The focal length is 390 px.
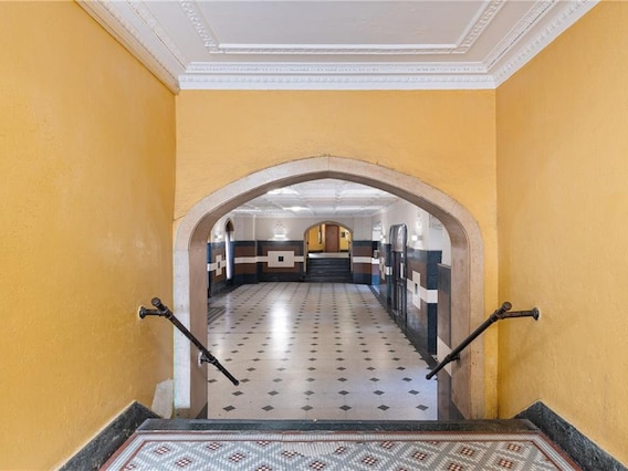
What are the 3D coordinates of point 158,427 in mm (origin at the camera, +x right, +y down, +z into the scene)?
(-1036, 1282, 2675)

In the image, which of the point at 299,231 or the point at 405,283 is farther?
the point at 299,231

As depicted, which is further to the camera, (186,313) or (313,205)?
(313,205)

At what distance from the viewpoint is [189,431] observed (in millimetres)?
2655

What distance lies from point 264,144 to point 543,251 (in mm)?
2320

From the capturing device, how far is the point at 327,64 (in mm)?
3225

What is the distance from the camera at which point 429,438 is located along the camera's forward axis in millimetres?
2533

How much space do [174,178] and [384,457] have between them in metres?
2.66

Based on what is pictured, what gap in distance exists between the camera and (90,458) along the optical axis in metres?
2.19

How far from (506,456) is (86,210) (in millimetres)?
2800

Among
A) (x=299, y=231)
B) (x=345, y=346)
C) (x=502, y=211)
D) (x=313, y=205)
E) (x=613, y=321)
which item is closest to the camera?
(x=613, y=321)

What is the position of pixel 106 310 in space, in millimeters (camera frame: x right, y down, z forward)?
(-1232, 444, 2395)

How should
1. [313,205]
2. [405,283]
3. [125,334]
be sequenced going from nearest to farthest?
1. [125,334]
2. [405,283]
3. [313,205]

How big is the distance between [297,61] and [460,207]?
1.81m

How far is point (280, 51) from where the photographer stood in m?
3.01

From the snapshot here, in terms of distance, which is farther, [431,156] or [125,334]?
[431,156]

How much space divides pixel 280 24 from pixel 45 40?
1366mm

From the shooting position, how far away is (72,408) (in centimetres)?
207

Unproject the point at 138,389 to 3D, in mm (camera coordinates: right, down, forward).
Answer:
(-1231, 1085, 2823)

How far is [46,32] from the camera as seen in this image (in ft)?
6.25

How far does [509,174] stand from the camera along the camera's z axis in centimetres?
310

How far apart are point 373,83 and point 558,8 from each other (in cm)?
143

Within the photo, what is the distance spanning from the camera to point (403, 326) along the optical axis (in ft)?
30.2
